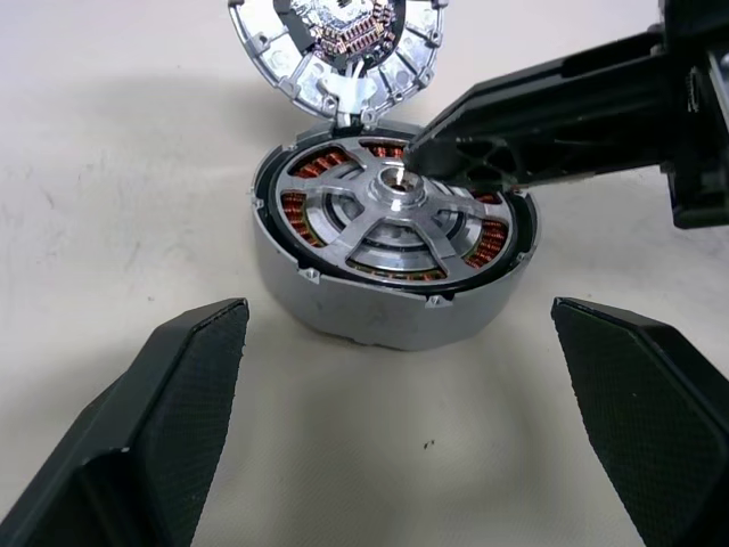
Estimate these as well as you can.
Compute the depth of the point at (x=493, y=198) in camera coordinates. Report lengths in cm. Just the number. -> 15.8
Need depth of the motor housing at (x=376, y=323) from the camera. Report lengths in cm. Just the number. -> 12.6
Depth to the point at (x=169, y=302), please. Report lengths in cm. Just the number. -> 14.2
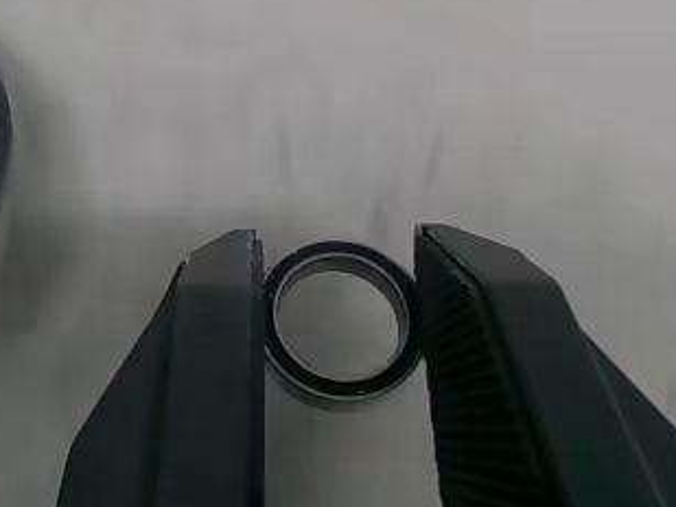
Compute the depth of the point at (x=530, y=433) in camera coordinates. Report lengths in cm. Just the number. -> 6.7
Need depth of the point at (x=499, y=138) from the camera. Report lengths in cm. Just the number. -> 14.5
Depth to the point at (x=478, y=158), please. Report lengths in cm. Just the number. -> 14.2
